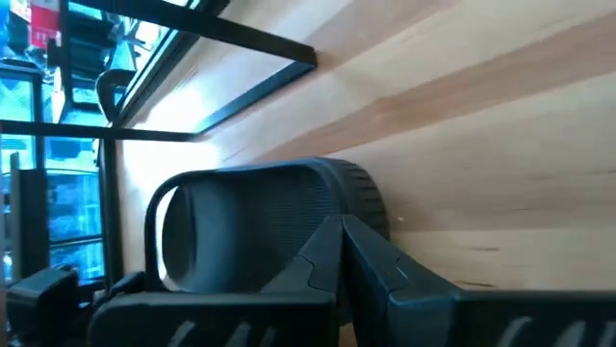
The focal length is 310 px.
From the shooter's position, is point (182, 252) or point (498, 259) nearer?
point (498, 259)

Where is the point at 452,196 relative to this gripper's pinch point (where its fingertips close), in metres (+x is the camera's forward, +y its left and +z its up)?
(0.015, -0.045, 0.010)

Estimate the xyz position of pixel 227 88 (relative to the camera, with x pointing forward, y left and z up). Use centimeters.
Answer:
(25.3, 7.0, 7.0)

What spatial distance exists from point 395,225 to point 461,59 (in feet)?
0.244

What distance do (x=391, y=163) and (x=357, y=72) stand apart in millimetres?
50

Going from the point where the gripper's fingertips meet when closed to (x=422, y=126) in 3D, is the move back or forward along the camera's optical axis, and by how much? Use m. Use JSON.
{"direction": "forward", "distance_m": 0.024}

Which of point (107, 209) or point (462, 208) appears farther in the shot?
point (107, 209)

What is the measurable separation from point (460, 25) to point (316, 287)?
0.115m

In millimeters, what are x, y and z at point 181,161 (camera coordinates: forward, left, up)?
(329, 140, 14)

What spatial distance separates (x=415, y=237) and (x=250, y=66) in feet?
0.549

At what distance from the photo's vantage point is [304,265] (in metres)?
0.069

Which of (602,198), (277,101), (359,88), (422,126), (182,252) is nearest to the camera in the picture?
(602,198)

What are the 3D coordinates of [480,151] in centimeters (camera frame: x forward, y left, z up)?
(11.6, -6.3, 0.9)

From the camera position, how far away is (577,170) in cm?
9.6

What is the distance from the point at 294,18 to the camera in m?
0.191

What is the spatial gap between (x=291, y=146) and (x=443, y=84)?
0.098 meters

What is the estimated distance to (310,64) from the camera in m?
0.176

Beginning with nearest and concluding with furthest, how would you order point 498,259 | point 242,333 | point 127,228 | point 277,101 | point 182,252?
point 242,333 < point 498,259 < point 277,101 < point 182,252 < point 127,228

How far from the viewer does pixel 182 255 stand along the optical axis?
10.26 inches

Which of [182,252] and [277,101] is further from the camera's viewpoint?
[182,252]

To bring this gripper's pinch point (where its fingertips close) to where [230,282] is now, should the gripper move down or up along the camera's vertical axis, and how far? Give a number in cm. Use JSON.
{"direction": "down", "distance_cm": 5.8}

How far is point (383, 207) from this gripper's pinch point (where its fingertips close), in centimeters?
4.2

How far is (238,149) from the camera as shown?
24.3 centimetres

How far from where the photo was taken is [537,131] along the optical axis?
0.103m

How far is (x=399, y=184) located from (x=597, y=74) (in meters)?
0.075

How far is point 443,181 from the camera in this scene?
4.98 inches

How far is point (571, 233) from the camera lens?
0.097 meters
